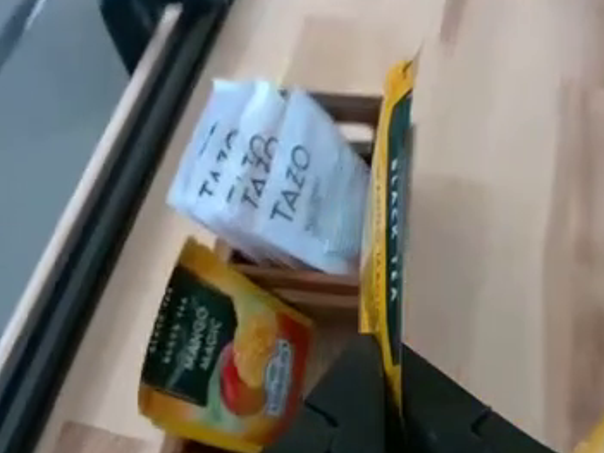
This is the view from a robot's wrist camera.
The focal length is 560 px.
The estimated depth of pixel (324, 152) from the camera is 25 cm.
Relative to the camera, pixel (384, 345) sits at a depth of 9 cm.
In camera coordinates, pixel (417, 85) has a depth of 34 cm.
Of pixel (303, 68) and pixel (257, 419), the one farther from the camera is pixel (303, 68).
Straight-line distance, pixel (384, 345) to pixel (257, 419): 14 cm.
